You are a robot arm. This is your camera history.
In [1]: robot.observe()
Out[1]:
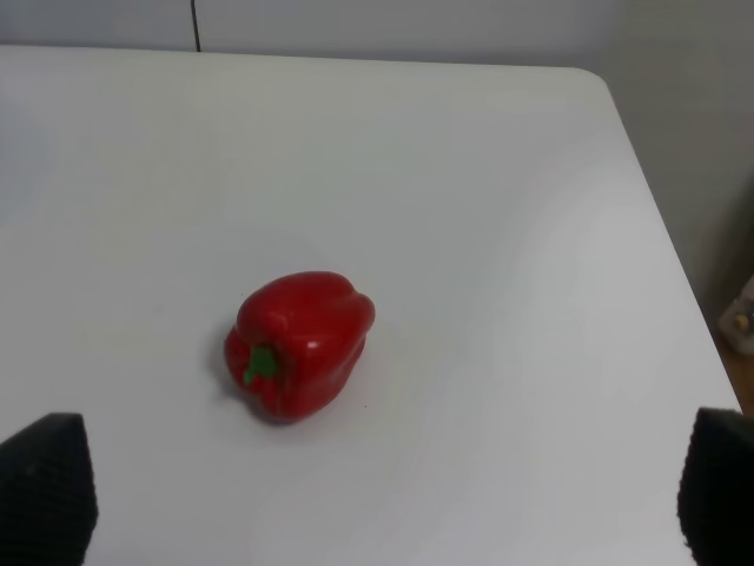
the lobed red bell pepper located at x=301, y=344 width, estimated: 8.8 cm
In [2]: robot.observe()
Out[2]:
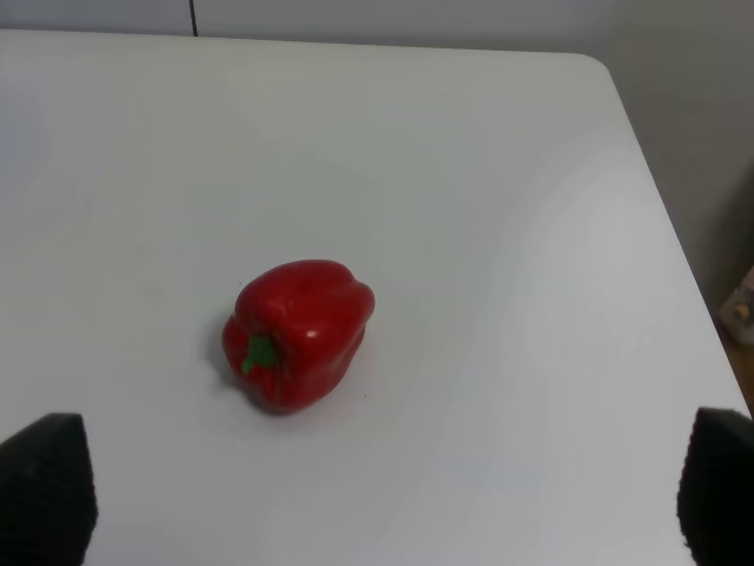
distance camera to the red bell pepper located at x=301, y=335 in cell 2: 36.7 cm
